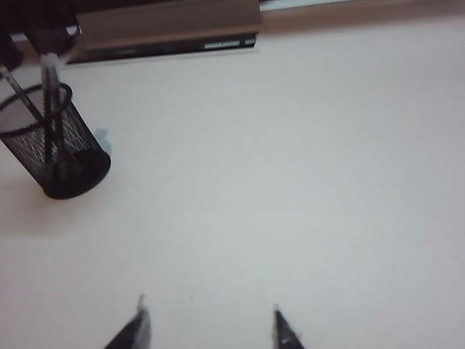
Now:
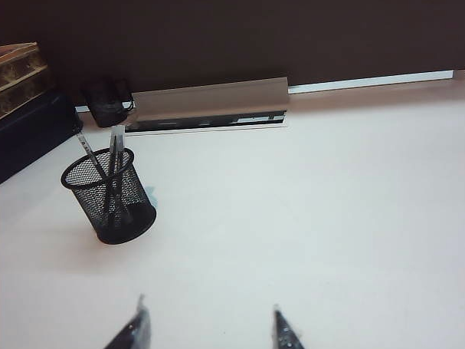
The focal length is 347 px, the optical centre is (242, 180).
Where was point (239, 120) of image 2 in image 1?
[206, 46]
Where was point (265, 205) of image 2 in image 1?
[236, 146]
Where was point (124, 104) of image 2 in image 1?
[69, 30]
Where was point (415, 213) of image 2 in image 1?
[405, 150]
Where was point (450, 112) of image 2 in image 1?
[444, 29]
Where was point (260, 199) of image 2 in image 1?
[230, 140]
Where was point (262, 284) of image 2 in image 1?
[234, 239]
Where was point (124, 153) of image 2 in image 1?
[60, 90]
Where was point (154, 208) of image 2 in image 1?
[107, 154]
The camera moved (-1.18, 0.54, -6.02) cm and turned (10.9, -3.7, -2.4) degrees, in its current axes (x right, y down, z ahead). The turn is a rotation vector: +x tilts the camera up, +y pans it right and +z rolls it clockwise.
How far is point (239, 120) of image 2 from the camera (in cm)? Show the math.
Match in image 1: (206, 46)
Lens distortion: small
Corrected for the turn = (206, 46) rotated by (-10.9, 3.7, 2.4) degrees = (234, 117)
Parallax in x = 234 − 239 = -5 px, too small to triangulate
Depth ≈ 70.7 cm
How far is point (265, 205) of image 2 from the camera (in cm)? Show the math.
Match in image 1: (236, 146)
Lens distortion: small
Corrected for the turn = (236, 146) rotated by (-10.9, 3.7, 2.4) degrees = (259, 212)
Parallax in y = 212 − 205 = 7 px, too small to triangulate
Depth ≈ 46.6 cm
